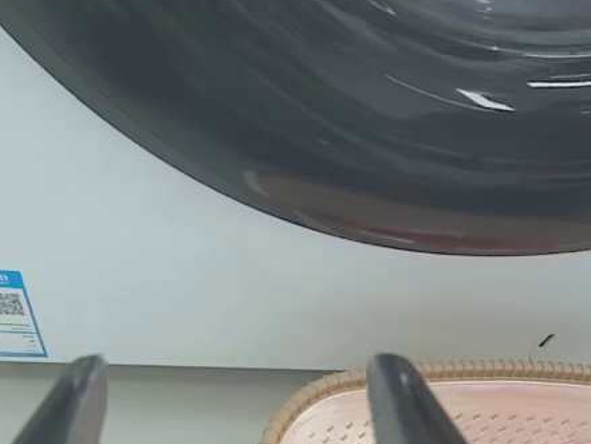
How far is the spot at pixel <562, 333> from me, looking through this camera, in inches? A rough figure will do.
Roughly 20 inches.
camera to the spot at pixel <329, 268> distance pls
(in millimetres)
Roughly 398 millimetres.
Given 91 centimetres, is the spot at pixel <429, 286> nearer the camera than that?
Yes.
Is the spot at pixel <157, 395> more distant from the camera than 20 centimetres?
Yes.
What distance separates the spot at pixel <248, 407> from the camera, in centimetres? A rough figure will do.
Roughly 50 centimetres.
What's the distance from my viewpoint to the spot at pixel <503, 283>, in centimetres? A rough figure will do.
Roughly 44 centimetres.
